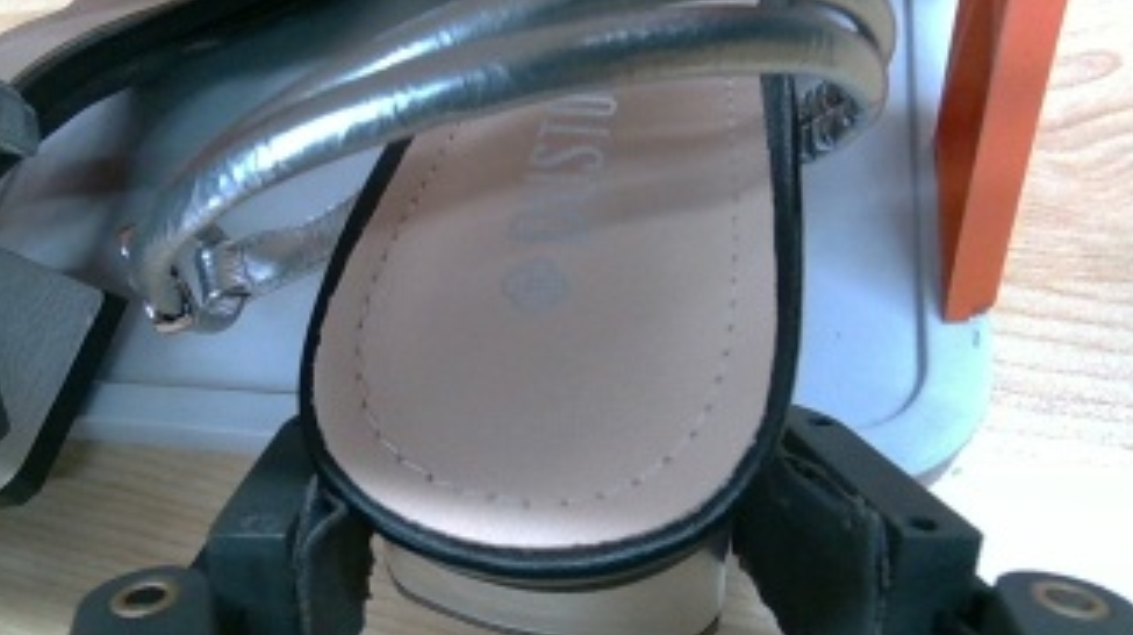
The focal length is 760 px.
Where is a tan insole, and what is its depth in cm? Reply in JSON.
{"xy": [545, 364], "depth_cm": 8.0}
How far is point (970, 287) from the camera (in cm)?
11.9
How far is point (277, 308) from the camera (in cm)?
16.6
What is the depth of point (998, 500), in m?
0.120
